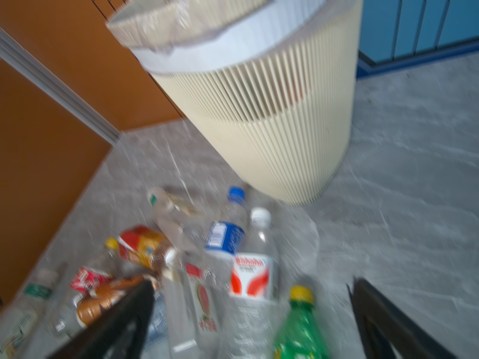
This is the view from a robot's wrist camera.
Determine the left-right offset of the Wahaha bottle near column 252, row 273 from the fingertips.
Right 0.3 cm.

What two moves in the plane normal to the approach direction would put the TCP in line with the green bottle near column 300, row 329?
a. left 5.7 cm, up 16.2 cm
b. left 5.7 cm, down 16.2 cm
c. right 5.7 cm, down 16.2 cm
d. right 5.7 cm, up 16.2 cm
c. right 5.7 cm, down 16.2 cm

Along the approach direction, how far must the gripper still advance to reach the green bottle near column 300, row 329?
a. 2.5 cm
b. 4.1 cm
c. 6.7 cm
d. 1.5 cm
c. 6.7 cm

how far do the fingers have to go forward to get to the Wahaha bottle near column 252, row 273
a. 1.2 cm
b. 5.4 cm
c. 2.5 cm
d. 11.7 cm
d. 11.7 cm

